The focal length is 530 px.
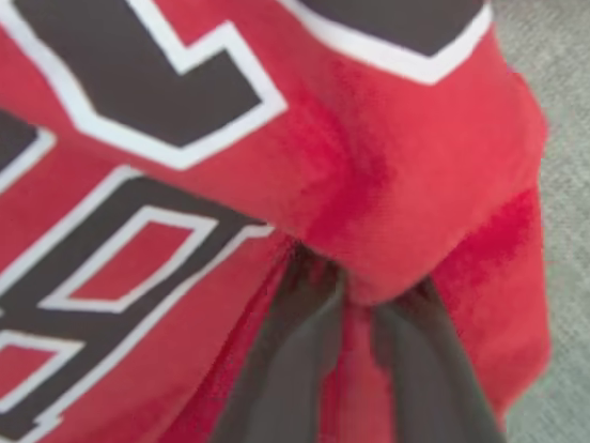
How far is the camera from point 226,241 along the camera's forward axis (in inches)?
3.45

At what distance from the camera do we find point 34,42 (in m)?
0.071

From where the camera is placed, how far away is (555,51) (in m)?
0.085

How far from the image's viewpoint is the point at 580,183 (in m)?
0.092

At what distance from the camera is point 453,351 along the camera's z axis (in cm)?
6.8

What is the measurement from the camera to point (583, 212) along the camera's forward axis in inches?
3.66

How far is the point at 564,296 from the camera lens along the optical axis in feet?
0.317
